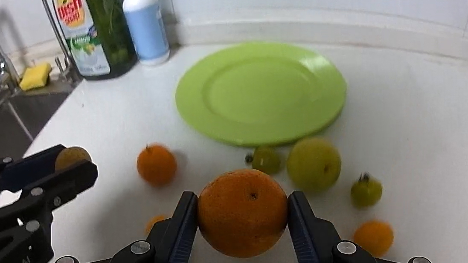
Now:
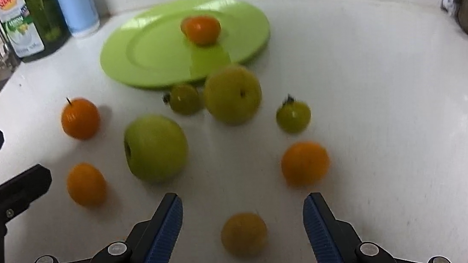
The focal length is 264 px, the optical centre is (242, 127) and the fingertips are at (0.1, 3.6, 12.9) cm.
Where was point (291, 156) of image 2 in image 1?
[362, 233]
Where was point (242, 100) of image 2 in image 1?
[325, 175]
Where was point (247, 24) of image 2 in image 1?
[325, 86]
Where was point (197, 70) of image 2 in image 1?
[276, 128]
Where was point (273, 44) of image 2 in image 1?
[346, 107]
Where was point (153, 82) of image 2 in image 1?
[230, 135]
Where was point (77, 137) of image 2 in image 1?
[151, 182]
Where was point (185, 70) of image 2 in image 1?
[264, 126]
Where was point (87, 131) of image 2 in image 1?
[163, 178]
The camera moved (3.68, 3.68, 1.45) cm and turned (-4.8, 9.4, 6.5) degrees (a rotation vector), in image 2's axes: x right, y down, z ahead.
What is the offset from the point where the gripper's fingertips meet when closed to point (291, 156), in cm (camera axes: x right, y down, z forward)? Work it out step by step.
In image 1: (362, 233)
Lens distortion: too large to triangulate
Depth by eye ≈ 18.0 cm
Right of the camera = (x - centre x) * depth / focal length = (291 - 242) * 18.0 / 264 = 3.3 cm
Down from the camera = (y - centre y) * depth / focal length = (156 - 127) * 18.0 / 264 = 2.0 cm
Offset = (right, down, depth) - fingertips = (3.3, 2.0, 18.0) - (0.1, 3.6, 12.9) = (3.2, -1.6, 5.1) cm
Between the fingers? no
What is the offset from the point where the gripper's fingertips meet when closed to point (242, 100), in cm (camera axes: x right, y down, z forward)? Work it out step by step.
In image 1: (325, 175)
Lens distortion: small
Without the rotation = (325, 175) rotated by (4.8, -9.4, -6.5) degrees = (282, 144)
Shift in y = 144 - 100 = 44 px
Pixels from centre = 144 - 127 = 17 px
Depth = (focal length * move down - pixels from centre * move ahead) / shift = (264 * 3.68 - 17 * 1.45) / 44 = (971.52 - 24.65) / 44 = 946.87 / 44 = 21.5 cm
Right of the camera = (x - centre x) * depth / focal length = (242 - 242) * 21.5 / 264 = 0.0 cm
Down from the camera = (y - centre y) * depth / focal length = (100 - 127) * 21.5 / 264 = -2.2 cm
Offset = (right, down, depth) - fingertips = (0.0, -2.2, 21.5) - (0.1, 3.6, 12.9) = (-0.1, -5.8, 8.6) cm
Between the fingers? no
